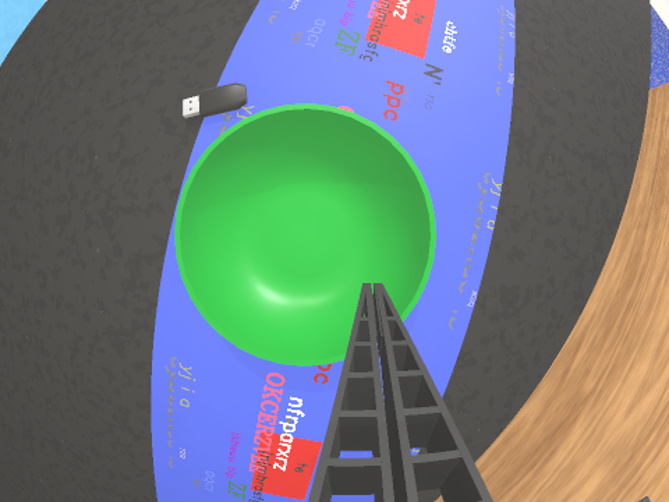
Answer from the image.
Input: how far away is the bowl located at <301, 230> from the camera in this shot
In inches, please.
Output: Approximately 6.8 inches.
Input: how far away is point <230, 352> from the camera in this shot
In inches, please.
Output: Approximately 7.0 inches.
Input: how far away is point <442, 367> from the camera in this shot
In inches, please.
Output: Approximately 7.3 inches.
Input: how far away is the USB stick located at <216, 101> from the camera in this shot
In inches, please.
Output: Approximately 6.4 inches.
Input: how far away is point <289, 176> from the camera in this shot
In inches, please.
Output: Approximately 6.7 inches.
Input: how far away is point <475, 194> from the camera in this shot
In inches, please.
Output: Approximately 7.2 inches.
